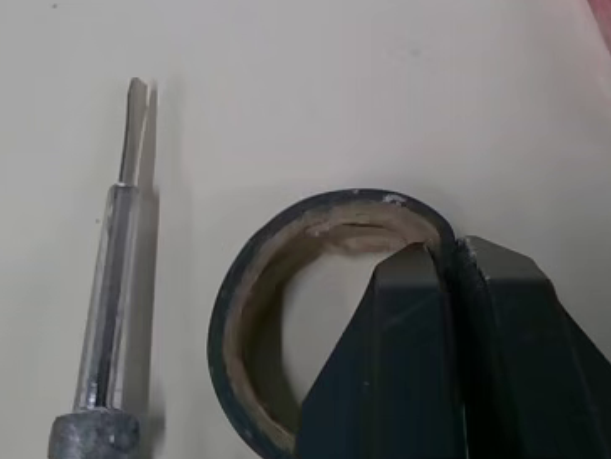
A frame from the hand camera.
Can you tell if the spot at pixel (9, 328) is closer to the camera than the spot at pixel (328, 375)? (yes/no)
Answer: No
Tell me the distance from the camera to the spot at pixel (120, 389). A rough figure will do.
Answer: 109 millimetres
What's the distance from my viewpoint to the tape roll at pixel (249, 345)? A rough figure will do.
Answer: 109 millimetres
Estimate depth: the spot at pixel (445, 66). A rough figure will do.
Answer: 128 millimetres
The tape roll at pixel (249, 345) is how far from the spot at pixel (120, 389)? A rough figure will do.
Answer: 21 millimetres
